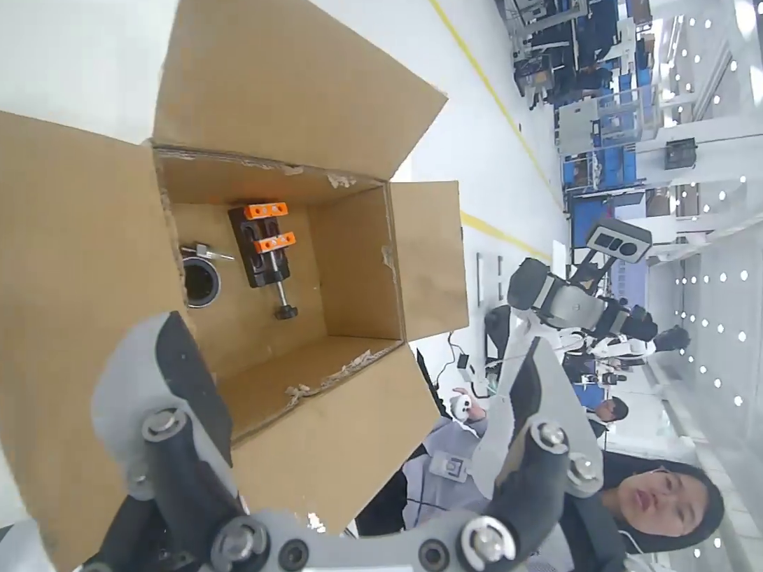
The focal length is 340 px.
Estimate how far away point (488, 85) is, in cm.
331.9
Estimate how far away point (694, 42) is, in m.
4.725
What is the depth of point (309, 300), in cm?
55.0
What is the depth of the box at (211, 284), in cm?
22.6
